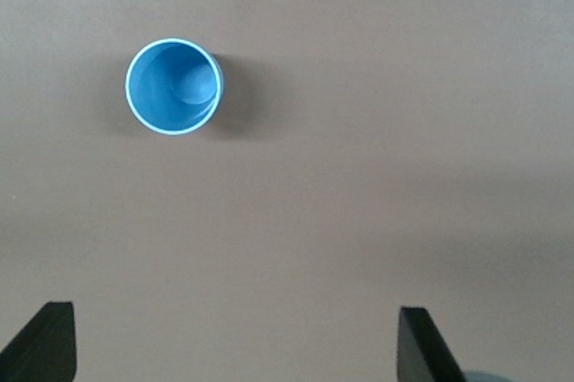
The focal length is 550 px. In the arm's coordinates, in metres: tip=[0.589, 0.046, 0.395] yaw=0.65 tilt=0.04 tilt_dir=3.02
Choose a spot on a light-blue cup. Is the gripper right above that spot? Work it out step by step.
Light-blue cup: pixel (175, 80)
Going straight down, the gripper lands at: (275, 141)
Offset right in the image: about -0.099 m
Offset up in the image: about 0.063 m
Image right, in the arm's axes = (cos(yaw), sin(yaw)) = (cos(0.65), sin(0.65)) = (0.796, 0.605)
Image up, in the arm's axes = (-sin(yaw), cos(yaw)) = (-0.605, 0.796)
Move = offset right * image right + offset up * image up = -0.099 * (0.796, 0.605) + 0.063 * (-0.605, 0.796) = (-0.117, -0.010) m
Goal = tip + move = (0.589, 0.046) + (-0.117, -0.010) = (0.472, 0.036) m
Distance to move = sqrt((-0.117)^2 + (-0.010)^2) = 0.117 m
Lined up (within 0.02 m)? 0.117 >= 0.02, so no
